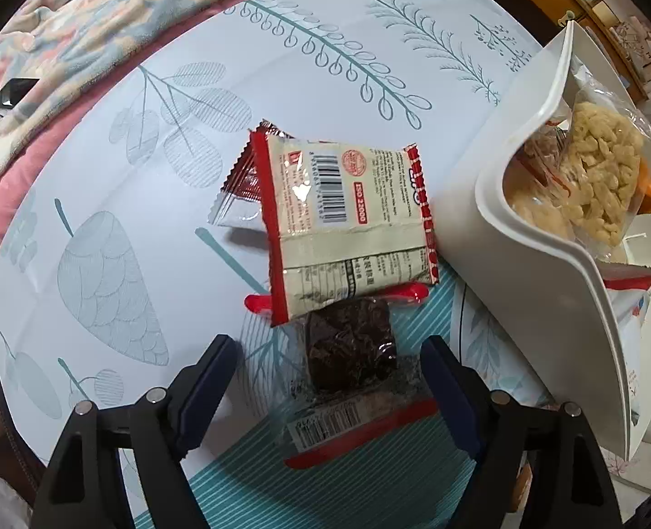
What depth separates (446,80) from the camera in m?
0.150

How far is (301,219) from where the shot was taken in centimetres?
9.8

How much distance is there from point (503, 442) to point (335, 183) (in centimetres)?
10.1

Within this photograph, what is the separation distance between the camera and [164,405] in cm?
6.6

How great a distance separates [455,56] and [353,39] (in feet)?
0.274

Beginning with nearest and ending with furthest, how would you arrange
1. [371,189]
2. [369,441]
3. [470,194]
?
[470,194], [371,189], [369,441]

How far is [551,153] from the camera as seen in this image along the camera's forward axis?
10.6cm

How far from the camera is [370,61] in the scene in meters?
0.140

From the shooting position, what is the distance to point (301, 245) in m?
0.099

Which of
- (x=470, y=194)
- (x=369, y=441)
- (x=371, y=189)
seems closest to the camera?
(x=470, y=194)

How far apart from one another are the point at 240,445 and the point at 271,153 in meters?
0.136

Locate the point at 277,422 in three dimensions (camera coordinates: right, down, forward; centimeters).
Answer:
(-2.4, 7.8, 12.1)

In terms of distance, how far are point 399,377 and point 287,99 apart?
157 millimetres

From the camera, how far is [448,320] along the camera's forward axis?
0.139 meters

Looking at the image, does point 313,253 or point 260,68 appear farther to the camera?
point 260,68

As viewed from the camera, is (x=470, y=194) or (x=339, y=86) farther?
(x=339, y=86)

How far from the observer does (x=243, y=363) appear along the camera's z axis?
0.120 metres

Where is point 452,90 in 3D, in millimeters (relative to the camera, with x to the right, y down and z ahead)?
(86, -118, 150)

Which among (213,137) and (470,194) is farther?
(213,137)

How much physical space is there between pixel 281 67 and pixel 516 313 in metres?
0.180

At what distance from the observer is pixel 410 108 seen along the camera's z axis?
5.60 inches

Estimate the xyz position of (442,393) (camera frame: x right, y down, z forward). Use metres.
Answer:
(0.043, 0.047, 0.088)

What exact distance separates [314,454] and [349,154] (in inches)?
5.48
